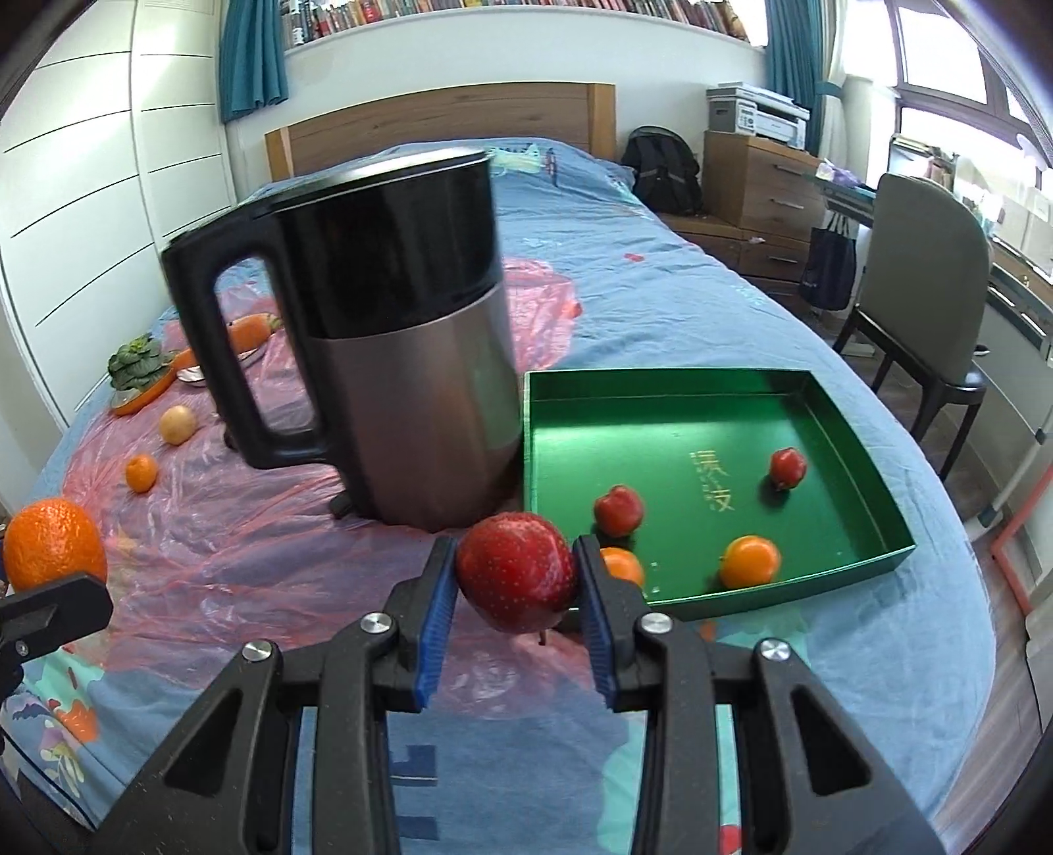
> The red apple at 517,574 — how wide is it in reality?
A) 3 centimetres
B) 5 centimetres
A)
> Depth reading at the fruit tray?
A) 32 centimetres
B) 17 centimetres
A)
> For my depth test, please say which of the red apple at 517,574 and the orange at 751,559 is the farther object.
A) the red apple
B) the orange
B)
